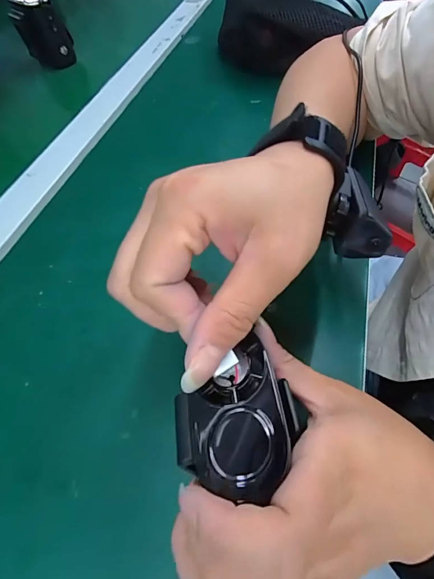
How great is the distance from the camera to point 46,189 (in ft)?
1.16

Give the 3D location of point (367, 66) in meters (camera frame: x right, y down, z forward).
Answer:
(0.126, -0.187, 0.249)

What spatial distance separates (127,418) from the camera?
0.817 ft

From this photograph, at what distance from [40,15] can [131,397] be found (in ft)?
1.54

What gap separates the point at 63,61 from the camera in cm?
47.0

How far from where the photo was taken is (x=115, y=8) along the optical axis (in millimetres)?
899

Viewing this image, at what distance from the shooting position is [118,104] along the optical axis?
0.41 m

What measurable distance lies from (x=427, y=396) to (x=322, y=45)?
0.983 feet

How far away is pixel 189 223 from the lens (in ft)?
0.45

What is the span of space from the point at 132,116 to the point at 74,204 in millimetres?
139

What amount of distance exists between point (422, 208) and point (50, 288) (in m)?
0.28

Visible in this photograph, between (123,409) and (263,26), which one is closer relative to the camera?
(123,409)

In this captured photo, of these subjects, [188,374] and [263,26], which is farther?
[263,26]

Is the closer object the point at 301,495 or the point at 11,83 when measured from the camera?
the point at 301,495

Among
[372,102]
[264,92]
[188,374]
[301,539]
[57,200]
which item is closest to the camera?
[301,539]

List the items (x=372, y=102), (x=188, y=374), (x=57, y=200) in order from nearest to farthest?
(x=188, y=374), (x=372, y=102), (x=57, y=200)

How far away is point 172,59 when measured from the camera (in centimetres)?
46.0

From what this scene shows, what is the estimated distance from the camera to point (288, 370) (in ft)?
0.65

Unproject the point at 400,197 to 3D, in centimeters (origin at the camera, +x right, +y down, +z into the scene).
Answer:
(63.7, -32.2, 110.6)

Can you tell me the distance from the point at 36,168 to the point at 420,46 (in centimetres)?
36.3

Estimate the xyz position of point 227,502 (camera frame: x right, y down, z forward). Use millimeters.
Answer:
(6, 70, 141)

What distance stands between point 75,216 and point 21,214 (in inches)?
1.94

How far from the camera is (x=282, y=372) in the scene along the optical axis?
0.20 metres
